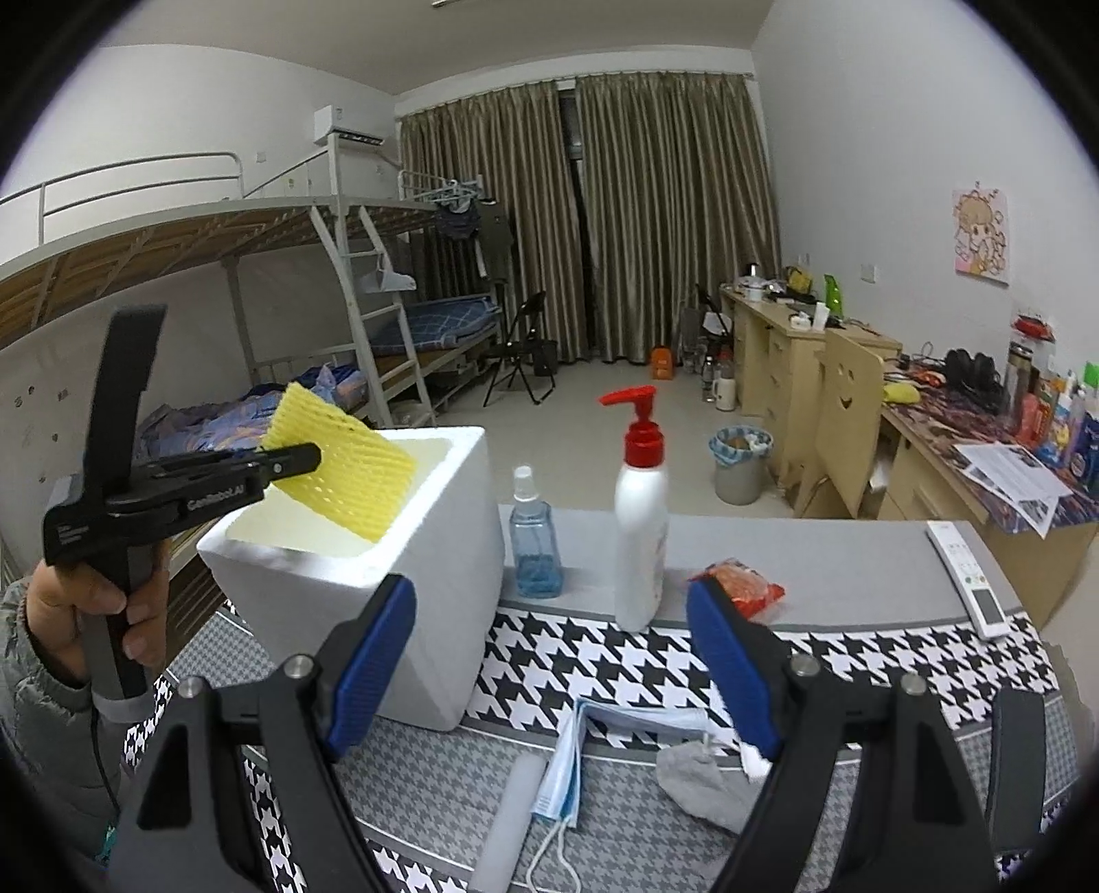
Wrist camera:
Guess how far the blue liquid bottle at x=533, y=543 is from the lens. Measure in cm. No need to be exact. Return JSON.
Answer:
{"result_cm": 35}
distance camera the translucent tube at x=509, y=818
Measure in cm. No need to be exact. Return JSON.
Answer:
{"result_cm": 19}
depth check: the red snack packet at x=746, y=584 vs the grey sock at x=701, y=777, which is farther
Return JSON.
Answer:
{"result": "red snack packet"}
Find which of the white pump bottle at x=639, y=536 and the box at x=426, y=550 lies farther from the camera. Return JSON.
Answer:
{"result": "white pump bottle"}
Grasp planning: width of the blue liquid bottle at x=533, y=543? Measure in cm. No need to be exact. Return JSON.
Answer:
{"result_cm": 4}
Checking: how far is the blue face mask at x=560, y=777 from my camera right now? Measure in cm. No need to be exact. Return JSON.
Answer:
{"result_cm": 21}
